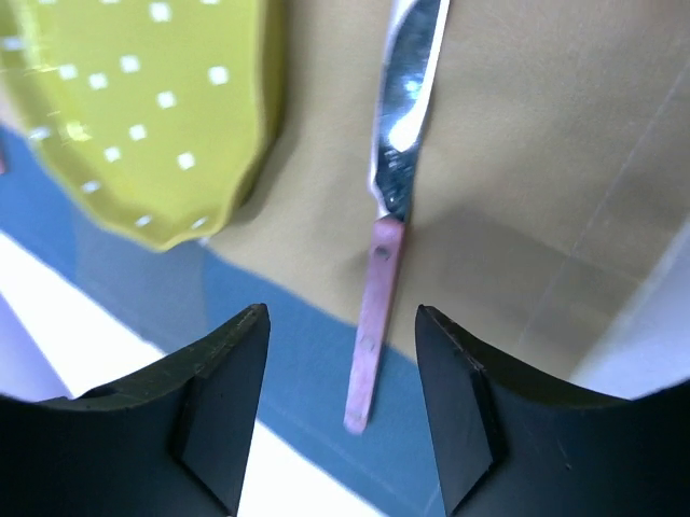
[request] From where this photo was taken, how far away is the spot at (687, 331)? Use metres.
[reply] 0.125
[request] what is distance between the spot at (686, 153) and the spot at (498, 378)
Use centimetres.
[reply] 8.0
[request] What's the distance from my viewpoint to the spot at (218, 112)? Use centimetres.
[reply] 17.7
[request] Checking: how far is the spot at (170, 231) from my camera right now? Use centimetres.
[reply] 21.4
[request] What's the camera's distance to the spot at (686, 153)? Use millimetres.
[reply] 107
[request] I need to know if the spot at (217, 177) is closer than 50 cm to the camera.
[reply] Yes
